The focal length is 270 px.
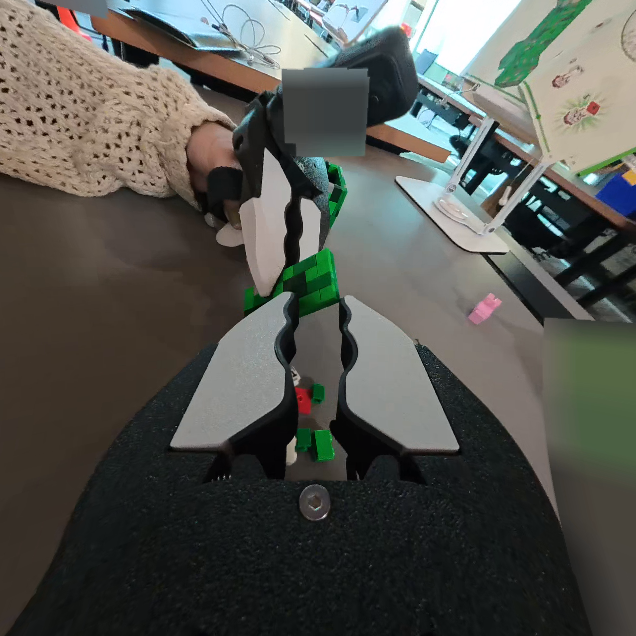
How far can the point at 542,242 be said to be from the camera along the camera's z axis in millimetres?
1805

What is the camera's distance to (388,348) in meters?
0.091

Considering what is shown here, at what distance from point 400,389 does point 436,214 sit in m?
0.494

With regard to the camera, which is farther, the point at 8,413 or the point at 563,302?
the point at 563,302

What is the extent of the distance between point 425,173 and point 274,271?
654mm

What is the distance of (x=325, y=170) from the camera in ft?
0.754

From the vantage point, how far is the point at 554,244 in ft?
4.896

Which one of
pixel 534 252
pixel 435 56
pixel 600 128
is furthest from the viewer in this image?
pixel 435 56

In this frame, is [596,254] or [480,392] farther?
[596,254]

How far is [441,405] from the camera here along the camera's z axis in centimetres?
7.2

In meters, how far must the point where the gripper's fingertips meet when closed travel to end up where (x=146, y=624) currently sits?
0.121

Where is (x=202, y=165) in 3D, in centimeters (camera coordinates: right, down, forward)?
(-8.8, -11.6, 20.2)

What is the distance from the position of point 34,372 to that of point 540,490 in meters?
0.207

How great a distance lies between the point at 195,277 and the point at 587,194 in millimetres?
1820

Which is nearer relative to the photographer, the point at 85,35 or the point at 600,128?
the point at 600,128

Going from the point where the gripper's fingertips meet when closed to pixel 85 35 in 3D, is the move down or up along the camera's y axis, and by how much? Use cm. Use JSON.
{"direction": "up", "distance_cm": 40.3}

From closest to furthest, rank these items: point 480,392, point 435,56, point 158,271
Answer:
point 158,271 < point 480,392 < point 435,56

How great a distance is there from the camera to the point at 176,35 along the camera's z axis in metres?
0.377

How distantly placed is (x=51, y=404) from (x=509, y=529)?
0.608 ft

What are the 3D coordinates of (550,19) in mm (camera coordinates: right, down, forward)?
(334, -429, 384)

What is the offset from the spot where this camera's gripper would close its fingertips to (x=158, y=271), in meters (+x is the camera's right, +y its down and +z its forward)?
(-0.120, -0.025, 0.058)

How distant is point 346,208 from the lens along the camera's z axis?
379 mm

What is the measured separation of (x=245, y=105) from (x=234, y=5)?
660 mm

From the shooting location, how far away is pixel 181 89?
209mm

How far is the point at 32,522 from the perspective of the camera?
10.6 cm

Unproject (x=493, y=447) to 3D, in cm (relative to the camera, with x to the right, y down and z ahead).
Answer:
(4.1, 3.0, 6.3)

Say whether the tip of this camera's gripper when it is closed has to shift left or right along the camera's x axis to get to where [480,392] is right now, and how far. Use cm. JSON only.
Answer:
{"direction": "right", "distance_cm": 14.9}
